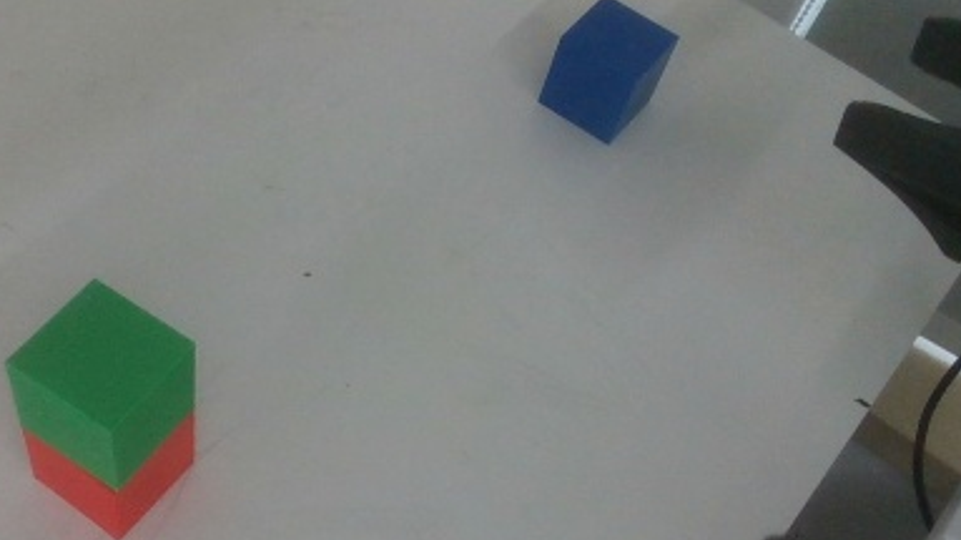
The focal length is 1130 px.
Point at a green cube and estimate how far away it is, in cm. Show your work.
Position in the image: (101, 370)
Opposite edges: (44, 327), (166, 436)
Size in pixels = √((166 − 44)² + (436 − 327)²) = 164 px
Real size ≈ 6.7 cm
Distance = focal length × real size / size in pixels = 1130 × 6.7 / 164 = 46.2 cm
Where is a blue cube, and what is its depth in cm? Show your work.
Position in the image: (613, 48)
Opposite edges: (573, 119), (639, 13)
Size in pixels = √((639 − 573)² + (119 − 13)²) = 125 px
Real size ≈ 6.8 cm
Distance = focal length × real size / size in pixels = 1130 × 6.8 / 125 = 61.5 cm
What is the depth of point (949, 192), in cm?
43.5
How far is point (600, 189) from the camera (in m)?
0.641
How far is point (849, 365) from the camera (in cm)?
58.9
